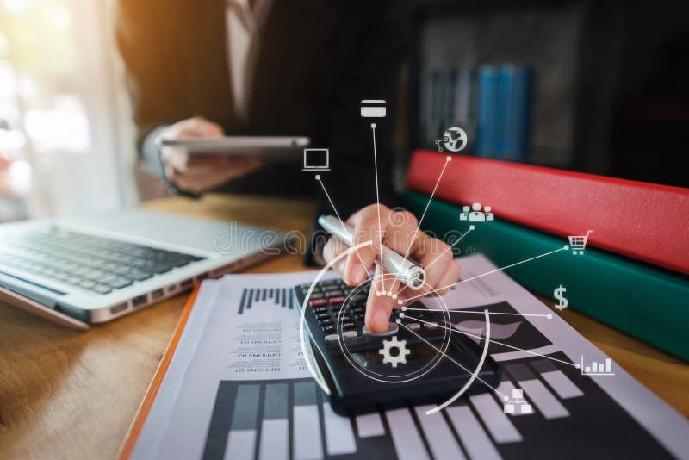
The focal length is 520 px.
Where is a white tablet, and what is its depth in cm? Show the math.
Pixel: (242, 145)
Edges: (156, 141), (307, 145)
Size in pixels = √((307 - 156)² + (145 - 141)²) = 151 px
Actual size ≈ 19.4 cm
Depth = focal length × actual size / size in pixels = 520 × 19.4 / 151 = 66.8 cm
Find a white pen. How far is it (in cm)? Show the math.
Pixel: (386, 255)
Edges: (319, 217), (424, 281)
Size in pixels = √((424 - 319)² + (281 - 217)²) = 123 px
Actual size ≈ 10.6 cm
Depth = focal length × actual size / size in pixels = 520 × 10.6 / 123 = 44.8 cm
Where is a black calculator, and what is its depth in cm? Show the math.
Pixel: (387, 353)
Edges: (306, 327), (495, 384)
Size in pixels = √((495 - 306)² + (384 - 327)²) = 197 px
Actual size ≈ 16.2 cm
Depth = focal length × actual size / size in pixels = 520 × 16.2 / 197 = 42.8 cm
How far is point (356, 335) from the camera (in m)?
0.443
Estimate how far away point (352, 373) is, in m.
0.395
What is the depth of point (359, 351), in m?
0.425
